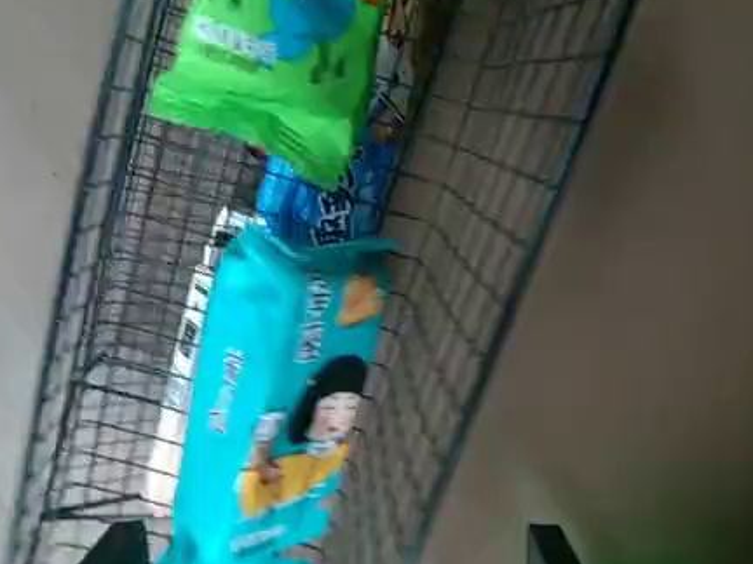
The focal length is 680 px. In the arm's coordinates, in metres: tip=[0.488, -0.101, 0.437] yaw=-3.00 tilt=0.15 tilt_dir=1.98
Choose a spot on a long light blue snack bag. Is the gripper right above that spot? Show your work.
Long light blue snack bag: at (276, 432)
Spot straight below the gripper: (344, 427)
Gap right in the image ~ -0.018 m
Gap up in the image ~ 0.010 m
Image right, in the arm's axes = (cos(yaw), sin(yaw)) = (cos(-3.00), sin(-3.00)) = (-0.990, -0.141)
Image up, in the arm's axes = (-sin(yaw), cos(yaw)) = (0.141, -0.990)
Move = gap right * image right + gap up * image up = -0.018 * (-0.990, -0.141) + 0.010 * (0.141, -0.990) = (0.019, -0.007) m
Goal = tip + move = (0.488, -0.101) + (0.019, -0.007) = (0.507, -0.108) m
Length of the move = sqrt(0.019**2 + (-0.007)**2) = 0.02025 m
Lined up (within 0.02 m)? 0.02025 >= 0.02, so no
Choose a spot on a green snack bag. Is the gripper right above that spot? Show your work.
Green snack bag: at (291, 14)
Spot straight below the gripper: (344, 427)
Gap right in the image ~ -0.010 m
Gap up in the image ~ 0.118 m
Image right, in the arm's axes = (cos(yaw), sin(yaw)) = (cos(-3.00), sin(-3.00)) = (-0.990, -0.141)
Image up, in the arm's axes = (-sin(yaw), cos(yaw)) = (0.141, -0.990)
Move = gap right * image right + gap up * image up = -0.010 * (-0.990, -0.141) + 0.118 * (0.141, -0.990) = (0.027, -0.115) m
Goal = tip + move = (0.488, -0.101) + (0.027, -0.115) = (0.515, -0.216) m
Length of the move = sqrt(0.027**2 + (-0.115)**2) = 0.118 m
Lined up (within 0.02 m)? 0.118 >= 0.02, so no
